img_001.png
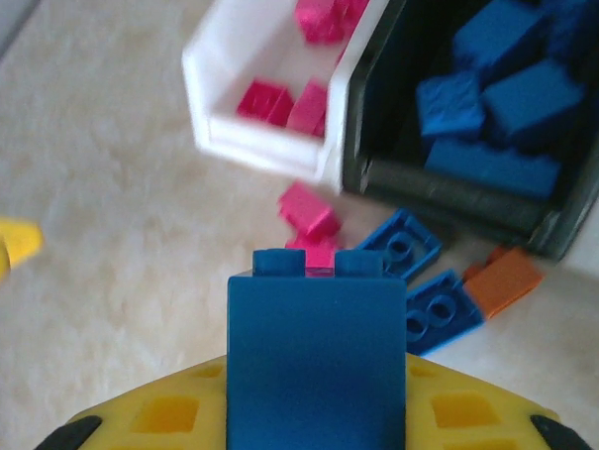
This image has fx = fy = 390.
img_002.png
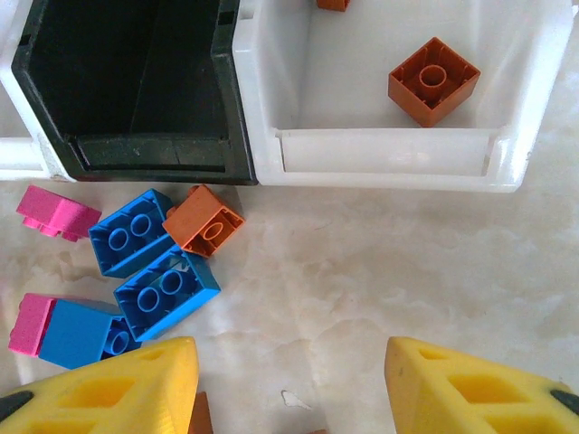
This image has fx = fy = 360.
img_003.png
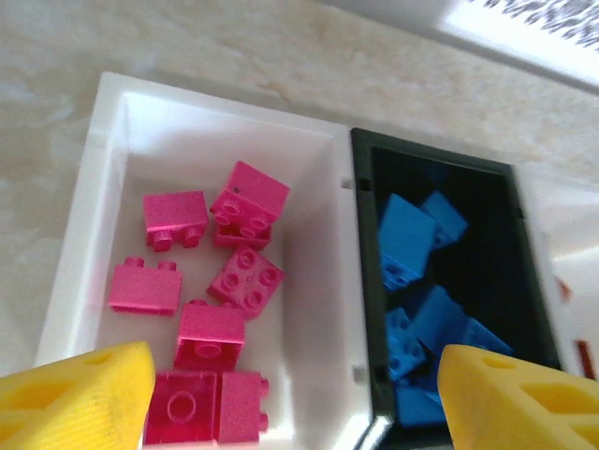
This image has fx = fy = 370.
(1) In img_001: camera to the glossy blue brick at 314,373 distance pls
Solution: 6.9 cm
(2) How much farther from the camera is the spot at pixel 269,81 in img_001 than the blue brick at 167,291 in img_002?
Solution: 13.2 cm
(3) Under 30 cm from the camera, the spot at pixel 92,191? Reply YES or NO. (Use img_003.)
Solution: YES
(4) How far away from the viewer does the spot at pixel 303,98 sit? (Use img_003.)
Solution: 29.7 cm
